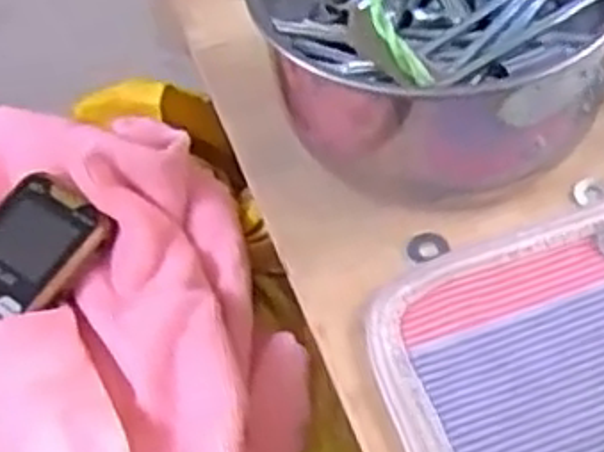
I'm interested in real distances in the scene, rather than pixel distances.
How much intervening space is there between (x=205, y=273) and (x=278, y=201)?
0.175ft

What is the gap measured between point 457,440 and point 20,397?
20.6cm

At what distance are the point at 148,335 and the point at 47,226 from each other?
0.246ft

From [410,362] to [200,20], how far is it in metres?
0.257

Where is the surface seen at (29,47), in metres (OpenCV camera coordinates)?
(-0.344, -0.227, 1.333)

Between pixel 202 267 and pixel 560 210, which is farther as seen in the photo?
pixel 202 267

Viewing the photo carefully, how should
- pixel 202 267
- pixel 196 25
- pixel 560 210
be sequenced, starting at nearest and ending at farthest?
pixel 560 210 → pixel 202 267 → pixel 196 25

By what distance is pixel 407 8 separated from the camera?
500 mm

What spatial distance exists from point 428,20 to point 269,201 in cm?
11.9

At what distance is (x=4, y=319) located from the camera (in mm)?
484

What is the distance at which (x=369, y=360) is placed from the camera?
41.3 cm

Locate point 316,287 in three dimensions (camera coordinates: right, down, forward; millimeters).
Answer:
(6, 26, 444)

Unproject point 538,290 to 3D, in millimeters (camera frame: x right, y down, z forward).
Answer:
(99, 27, 422)

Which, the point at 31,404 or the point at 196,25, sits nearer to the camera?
the point at 31,404

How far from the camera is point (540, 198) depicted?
1.483 ft

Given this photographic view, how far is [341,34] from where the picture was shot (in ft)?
1.587

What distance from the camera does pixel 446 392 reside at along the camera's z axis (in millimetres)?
396

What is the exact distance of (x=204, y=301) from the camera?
0.481 metres

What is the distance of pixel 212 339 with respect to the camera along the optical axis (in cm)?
46.7

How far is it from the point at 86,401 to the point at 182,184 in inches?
4.35

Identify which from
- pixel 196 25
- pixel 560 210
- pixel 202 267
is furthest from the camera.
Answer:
pixel 196 25

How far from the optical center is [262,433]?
1.520 ft
